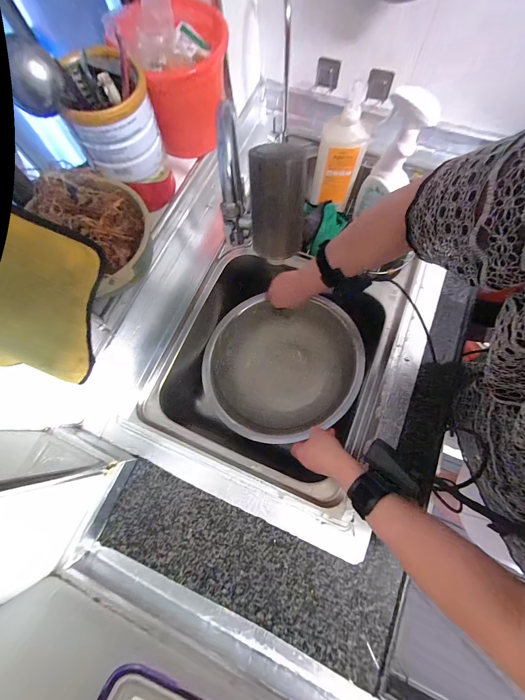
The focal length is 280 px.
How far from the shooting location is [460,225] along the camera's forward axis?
261 millimetres

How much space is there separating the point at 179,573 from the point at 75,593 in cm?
12.8

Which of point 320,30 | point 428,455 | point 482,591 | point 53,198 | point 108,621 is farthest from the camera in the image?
point 320,30

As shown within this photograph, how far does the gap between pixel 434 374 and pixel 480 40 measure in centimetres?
53.5

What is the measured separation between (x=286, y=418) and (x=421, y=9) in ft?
2.370

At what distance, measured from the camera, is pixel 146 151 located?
1.360ft

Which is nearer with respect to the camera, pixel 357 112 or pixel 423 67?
pixel 357 112

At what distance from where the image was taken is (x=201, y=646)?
34.9 cm

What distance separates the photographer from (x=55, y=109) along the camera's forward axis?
32.6 centimetres

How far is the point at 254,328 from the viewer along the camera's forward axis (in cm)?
64.9

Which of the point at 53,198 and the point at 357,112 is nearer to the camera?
the point at 53,198

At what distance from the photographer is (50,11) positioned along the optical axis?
2.399 feet

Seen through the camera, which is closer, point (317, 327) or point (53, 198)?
point (53, 198)

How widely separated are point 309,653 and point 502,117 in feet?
2.973

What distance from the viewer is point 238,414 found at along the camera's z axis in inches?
23.48

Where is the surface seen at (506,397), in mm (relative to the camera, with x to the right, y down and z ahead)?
(296, 57, 340)

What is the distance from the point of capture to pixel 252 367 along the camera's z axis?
2.086 ft

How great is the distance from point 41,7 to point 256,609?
4.585 feet

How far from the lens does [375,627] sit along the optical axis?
382 millimetres

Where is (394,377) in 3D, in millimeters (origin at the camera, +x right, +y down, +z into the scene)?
(228, 47, 484)

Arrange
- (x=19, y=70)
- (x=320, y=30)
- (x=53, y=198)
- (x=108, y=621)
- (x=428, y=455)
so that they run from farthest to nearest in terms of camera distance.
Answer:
1. (x=320, y=30)
2. (x=428, y=455)
3. (x=53, y=198)
4. (x=108, y=621)
5. (x=19, y=70)

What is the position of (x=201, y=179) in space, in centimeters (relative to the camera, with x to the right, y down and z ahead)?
(-11.7, -32.8, 53.7)

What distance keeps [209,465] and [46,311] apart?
31.4 centimetres
